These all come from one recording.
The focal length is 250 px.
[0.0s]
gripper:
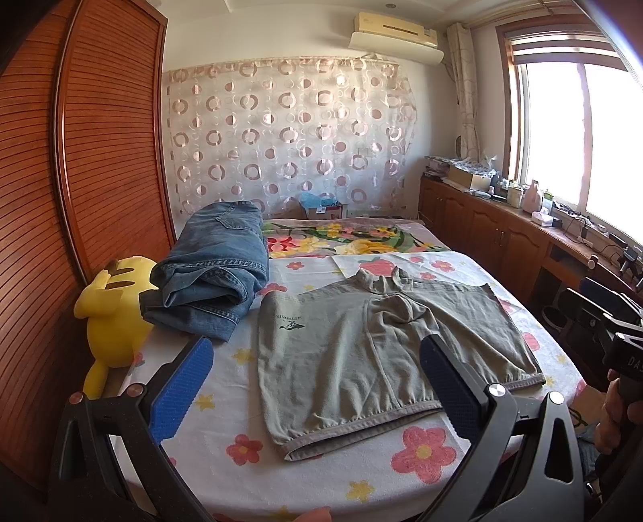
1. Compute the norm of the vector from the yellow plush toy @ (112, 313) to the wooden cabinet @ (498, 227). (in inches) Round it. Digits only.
75
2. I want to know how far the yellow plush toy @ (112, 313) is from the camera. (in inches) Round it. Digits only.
16
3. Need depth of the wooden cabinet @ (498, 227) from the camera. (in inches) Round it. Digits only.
51
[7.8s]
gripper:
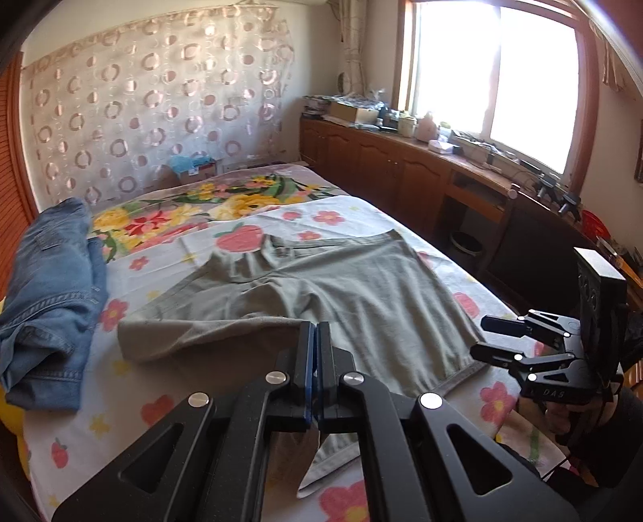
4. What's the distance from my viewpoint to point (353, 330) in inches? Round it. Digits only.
10
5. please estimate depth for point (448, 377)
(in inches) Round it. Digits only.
8
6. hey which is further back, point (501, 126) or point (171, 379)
point (501, 126)
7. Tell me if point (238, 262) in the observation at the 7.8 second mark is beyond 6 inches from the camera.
yes
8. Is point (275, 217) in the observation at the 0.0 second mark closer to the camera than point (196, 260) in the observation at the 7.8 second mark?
no
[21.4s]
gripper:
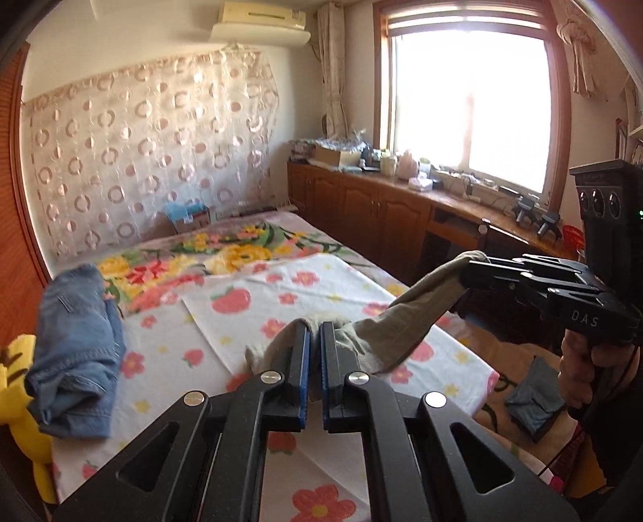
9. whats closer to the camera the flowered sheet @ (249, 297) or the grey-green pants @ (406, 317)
grey-green pants
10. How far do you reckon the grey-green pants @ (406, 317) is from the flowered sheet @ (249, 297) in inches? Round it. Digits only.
15
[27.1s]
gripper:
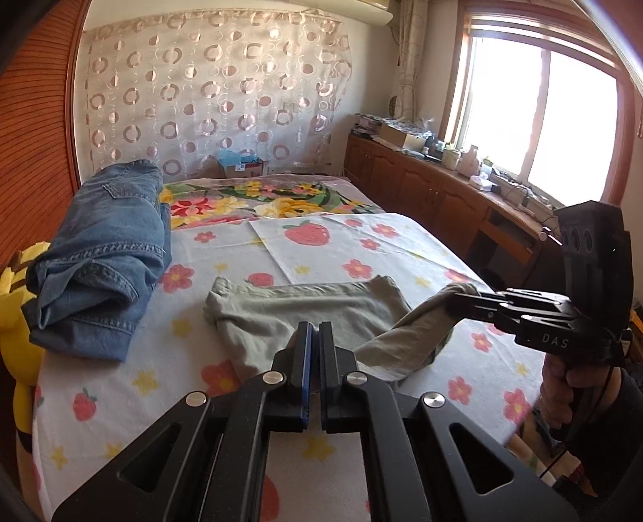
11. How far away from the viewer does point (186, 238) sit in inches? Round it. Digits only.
14
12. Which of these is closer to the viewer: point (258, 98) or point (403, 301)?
point (403, 301)
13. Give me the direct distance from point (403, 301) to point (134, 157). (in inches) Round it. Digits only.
84
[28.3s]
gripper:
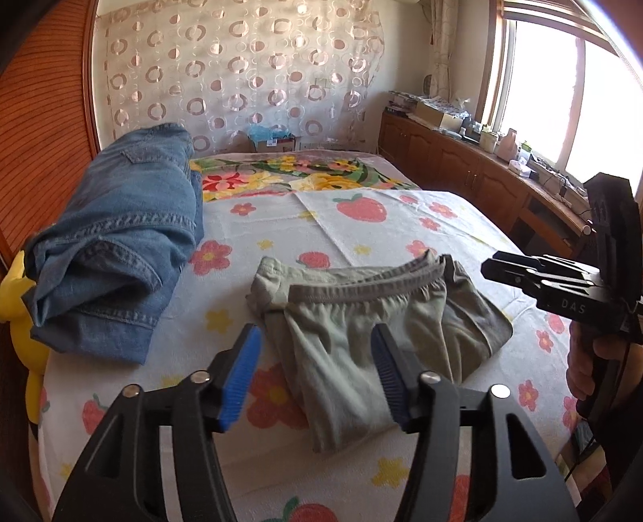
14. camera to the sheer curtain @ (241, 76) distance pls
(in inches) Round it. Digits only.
54
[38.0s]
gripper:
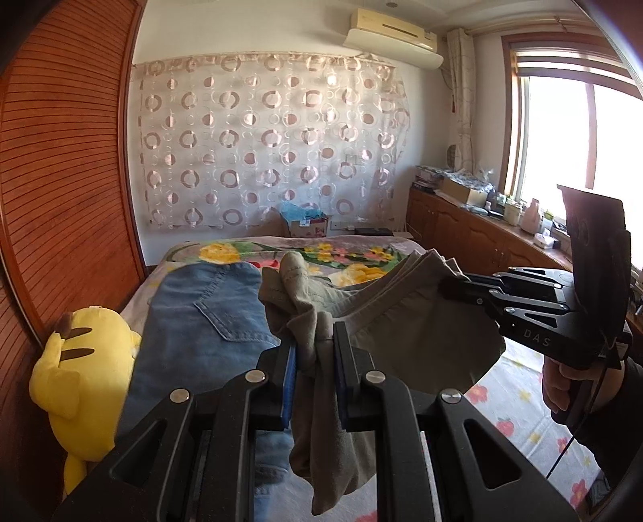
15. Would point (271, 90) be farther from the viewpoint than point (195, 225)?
no
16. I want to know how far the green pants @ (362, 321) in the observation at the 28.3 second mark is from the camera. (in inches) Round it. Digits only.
7
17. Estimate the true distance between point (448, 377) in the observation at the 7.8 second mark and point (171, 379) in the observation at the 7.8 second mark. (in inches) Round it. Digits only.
11
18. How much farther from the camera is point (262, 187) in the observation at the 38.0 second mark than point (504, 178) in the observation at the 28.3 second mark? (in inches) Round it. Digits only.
33
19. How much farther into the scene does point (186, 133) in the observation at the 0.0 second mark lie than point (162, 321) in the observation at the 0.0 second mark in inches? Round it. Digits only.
56
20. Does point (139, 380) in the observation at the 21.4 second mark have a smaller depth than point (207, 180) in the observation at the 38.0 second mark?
yes
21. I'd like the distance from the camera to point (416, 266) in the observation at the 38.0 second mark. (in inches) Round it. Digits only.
7
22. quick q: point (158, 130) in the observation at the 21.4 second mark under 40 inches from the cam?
no
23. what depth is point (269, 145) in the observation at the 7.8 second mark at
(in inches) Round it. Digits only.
77
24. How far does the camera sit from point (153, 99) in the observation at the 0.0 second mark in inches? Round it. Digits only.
32
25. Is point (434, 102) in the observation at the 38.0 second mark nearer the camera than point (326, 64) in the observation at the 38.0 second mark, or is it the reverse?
point (326, 64) in the observation at the 38.0 second mark
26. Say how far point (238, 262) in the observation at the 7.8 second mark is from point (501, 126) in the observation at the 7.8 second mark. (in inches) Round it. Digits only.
70
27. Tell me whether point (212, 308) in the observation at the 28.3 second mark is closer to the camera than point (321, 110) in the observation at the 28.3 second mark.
yes
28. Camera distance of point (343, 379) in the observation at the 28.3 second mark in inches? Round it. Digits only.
6
